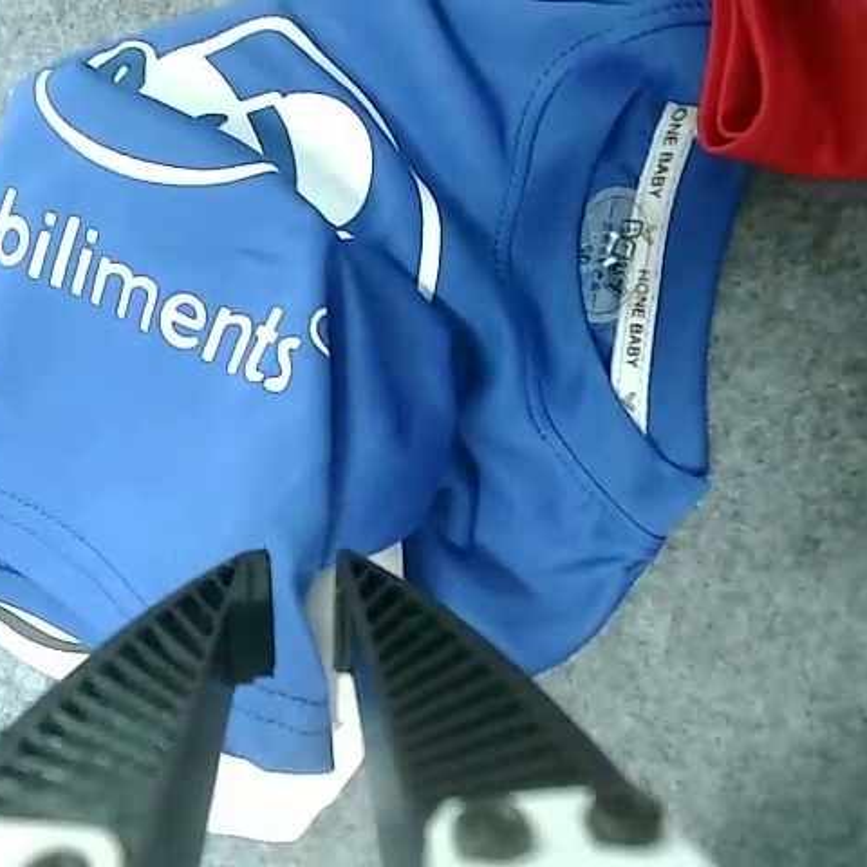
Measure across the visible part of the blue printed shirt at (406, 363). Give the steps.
Actual size ~ 21.7 cm
Endpoints: (58, 62), (641, 567)
Size in the image = sqrt((641 - 58)**2 + (567 - 62)**2) = 771 px
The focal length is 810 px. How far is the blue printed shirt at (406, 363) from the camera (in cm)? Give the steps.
Depth = focal length * actual size / size in the image = 810 * 21.7 / 771 = 22.8 cm
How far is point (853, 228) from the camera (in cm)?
22.4
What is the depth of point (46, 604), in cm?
23.7
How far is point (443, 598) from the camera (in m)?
0.237
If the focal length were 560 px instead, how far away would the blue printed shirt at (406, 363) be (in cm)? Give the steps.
Depth = focal length * actual size / size in the image = 560 * 21.7 / 771 = 15.8 cm
